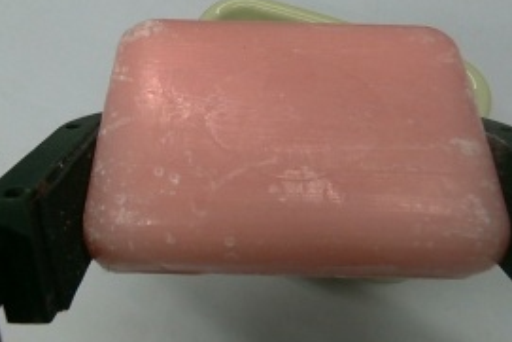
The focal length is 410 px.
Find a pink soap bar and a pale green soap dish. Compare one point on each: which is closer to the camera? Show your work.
Pink soap bar: at (291, 163), depth: about 7.2 cm
Pale green soap dish: at (244, 6), depth: about 18.7 cm
Depths: 7.2 < 18.7
Closer to the camera: pink soap bar
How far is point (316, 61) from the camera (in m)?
0.083
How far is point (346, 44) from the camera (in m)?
0.085
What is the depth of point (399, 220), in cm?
6.7
